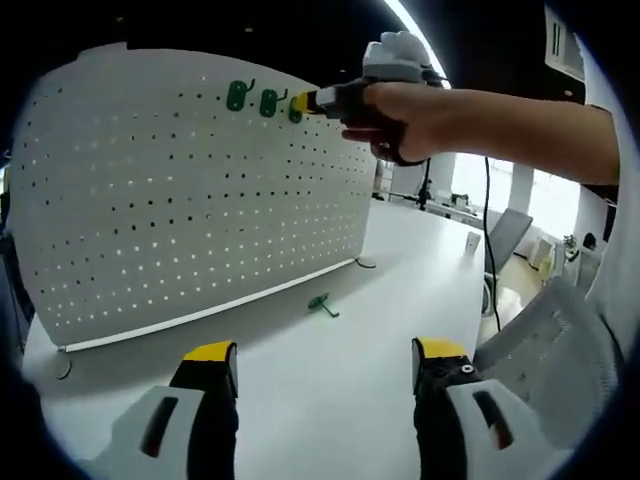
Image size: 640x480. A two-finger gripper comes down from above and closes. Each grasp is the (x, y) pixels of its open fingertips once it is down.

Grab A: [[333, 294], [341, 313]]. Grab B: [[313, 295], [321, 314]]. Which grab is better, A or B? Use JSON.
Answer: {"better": "B", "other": "misses"}

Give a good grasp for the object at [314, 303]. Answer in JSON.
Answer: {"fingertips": [[311, 297], [331, 312]]}

